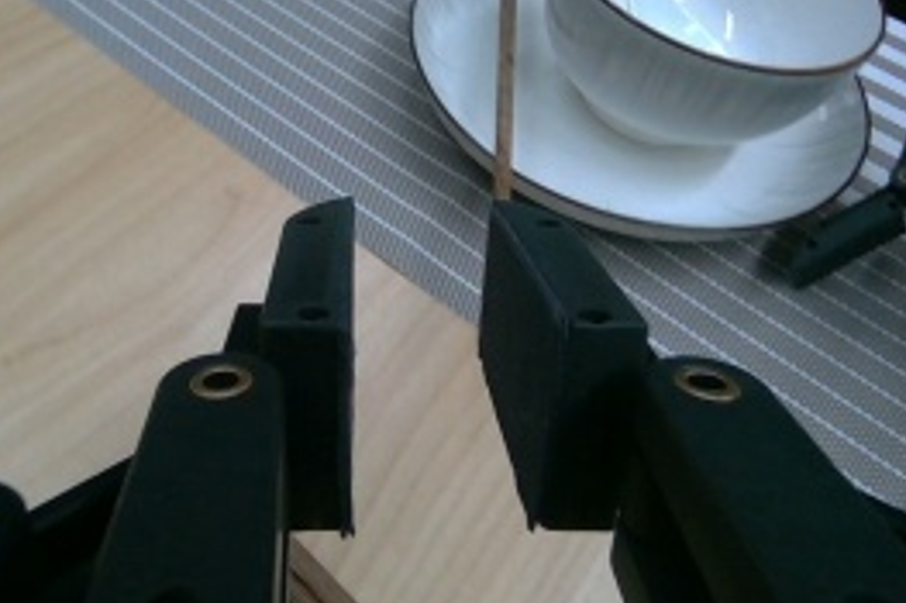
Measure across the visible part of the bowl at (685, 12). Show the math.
Real span ≈ 11.5 cm
Edge pixels: (549, 12), (883, 12)
Apparent span = 883 - 549 = 334 px
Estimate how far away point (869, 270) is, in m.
0.28
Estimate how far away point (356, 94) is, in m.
0.31
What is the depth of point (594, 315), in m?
0.08
